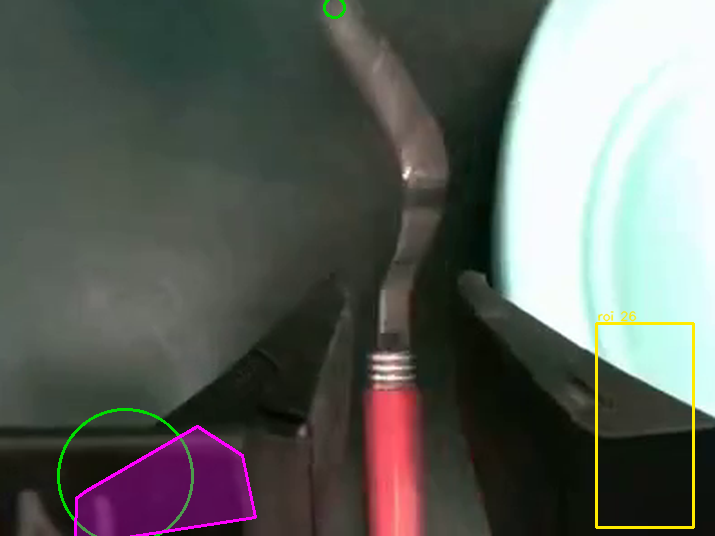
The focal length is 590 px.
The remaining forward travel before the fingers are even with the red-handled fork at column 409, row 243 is 4 cm.
